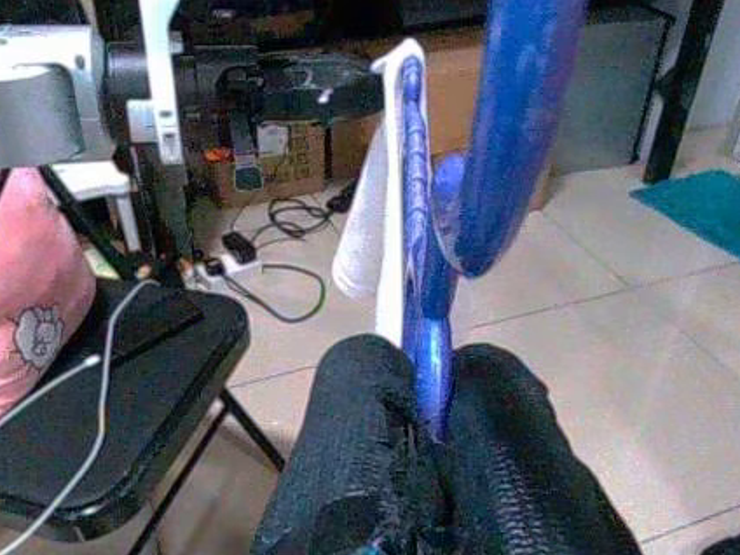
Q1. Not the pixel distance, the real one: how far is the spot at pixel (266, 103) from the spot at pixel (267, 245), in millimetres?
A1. approx. 1457 mm

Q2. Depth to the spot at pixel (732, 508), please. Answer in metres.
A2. approx. 1.101 m

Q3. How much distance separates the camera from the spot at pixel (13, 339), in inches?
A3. approx. 31.6 in

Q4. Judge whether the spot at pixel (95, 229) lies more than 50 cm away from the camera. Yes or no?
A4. yes

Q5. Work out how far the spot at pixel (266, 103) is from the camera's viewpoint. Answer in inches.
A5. approx. 13.4 in

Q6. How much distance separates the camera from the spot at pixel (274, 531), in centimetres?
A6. approx. 6.3 cm

